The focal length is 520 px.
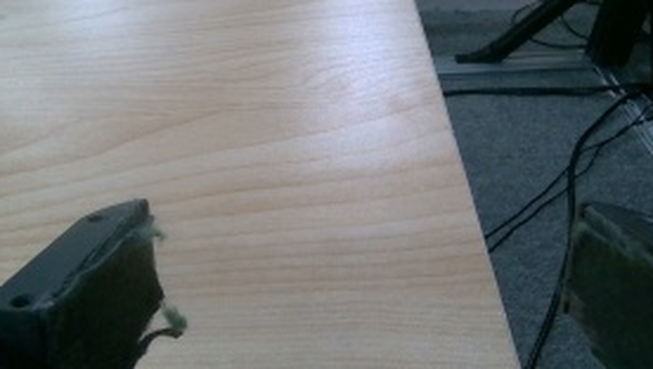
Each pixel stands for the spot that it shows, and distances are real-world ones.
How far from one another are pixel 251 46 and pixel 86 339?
0.186m

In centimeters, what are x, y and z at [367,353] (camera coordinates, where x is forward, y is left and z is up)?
(12.8, -1.0, -4.2)

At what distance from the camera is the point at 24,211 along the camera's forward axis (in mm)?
169

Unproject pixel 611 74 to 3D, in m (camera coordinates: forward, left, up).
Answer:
(1.319, -0.723, 0.279)

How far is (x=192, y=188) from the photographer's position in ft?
0.566

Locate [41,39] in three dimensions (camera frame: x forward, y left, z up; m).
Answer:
(0.251, 0.140, 0.072)

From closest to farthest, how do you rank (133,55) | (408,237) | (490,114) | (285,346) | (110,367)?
(110,367) → (285,346) → (408,237) → (133,55) → (490,114)

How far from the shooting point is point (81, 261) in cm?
7.2

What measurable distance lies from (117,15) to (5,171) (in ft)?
0.384

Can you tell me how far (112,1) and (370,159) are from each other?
7.35 inches

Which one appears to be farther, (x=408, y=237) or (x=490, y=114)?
(x=490, y=114)

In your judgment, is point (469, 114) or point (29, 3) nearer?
point (29, 3)

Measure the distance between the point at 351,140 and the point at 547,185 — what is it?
973 mm

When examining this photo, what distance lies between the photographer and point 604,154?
1.120m

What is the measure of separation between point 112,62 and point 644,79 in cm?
139.9

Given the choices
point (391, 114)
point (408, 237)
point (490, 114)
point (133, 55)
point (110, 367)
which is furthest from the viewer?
point (490, 114)

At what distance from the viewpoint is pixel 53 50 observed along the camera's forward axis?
243 millimetres

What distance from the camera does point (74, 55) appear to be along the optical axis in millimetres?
239

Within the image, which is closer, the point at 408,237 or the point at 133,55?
the point at 408,237

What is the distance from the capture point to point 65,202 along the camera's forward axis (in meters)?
0.171

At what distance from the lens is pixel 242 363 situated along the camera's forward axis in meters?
0.128

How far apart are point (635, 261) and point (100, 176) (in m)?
0.163

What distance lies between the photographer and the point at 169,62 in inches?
9.04
